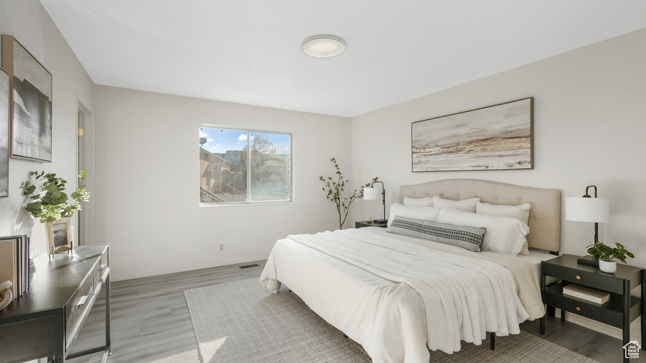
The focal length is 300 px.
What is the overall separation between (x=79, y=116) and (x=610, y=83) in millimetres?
5427

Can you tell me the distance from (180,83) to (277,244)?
2.30 metres

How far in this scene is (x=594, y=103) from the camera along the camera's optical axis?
2.66 m

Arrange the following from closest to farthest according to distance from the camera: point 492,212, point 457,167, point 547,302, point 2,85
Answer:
1. point 2,85
2. point 547,302
3. point 492,212
4. point 457,167

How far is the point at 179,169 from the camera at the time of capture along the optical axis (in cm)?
424

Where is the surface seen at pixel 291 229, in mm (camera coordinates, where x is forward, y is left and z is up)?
(5184, 533, -828)

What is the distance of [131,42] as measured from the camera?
2.63 m

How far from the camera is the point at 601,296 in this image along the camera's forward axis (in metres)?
2.29

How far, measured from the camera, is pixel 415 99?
14.4ft

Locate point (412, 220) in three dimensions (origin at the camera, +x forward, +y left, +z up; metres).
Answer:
(3.61, -1.07, -0.47)

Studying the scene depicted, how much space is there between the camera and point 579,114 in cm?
276

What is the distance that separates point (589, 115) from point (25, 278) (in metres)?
4.02

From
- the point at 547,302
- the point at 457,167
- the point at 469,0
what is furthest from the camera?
the point at 457,167

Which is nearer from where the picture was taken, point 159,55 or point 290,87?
point 159,55

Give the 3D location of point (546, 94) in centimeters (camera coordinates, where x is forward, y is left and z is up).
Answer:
(298, -220, 86)

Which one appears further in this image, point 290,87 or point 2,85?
point 290,87

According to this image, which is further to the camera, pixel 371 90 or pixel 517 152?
pixel 371 90

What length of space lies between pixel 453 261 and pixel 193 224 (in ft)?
11.4

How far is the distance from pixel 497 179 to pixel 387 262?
185 cm

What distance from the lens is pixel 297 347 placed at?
2.32 meters

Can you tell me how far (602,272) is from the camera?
2.25 metres

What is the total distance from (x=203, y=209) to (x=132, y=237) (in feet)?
3.10

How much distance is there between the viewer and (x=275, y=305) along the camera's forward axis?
3.10 m
